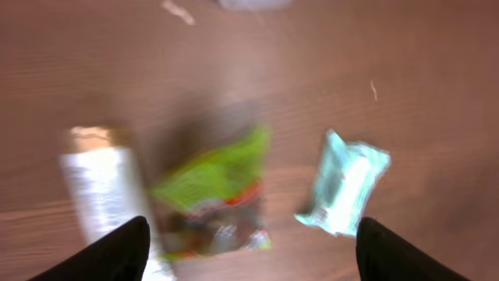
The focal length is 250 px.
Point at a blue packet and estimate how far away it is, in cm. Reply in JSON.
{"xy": [354, 162], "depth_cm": 30.5}
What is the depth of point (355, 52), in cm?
32.8
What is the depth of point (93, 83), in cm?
28.5
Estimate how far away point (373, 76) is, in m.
0.34
